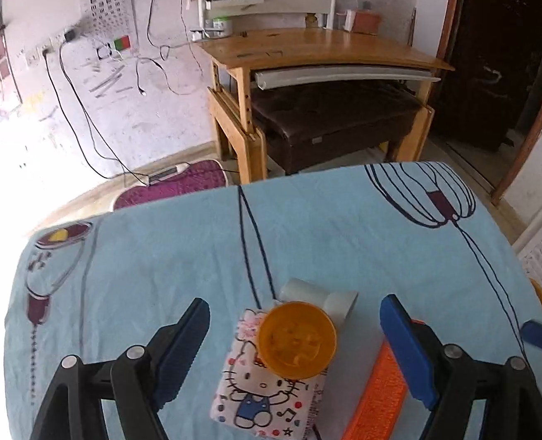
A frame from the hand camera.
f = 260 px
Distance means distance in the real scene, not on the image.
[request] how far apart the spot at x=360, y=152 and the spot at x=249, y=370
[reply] ~1.599 metres
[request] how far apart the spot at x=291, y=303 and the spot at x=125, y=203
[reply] ~1.274 metres
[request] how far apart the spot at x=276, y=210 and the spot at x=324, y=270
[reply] ~0.071 metres
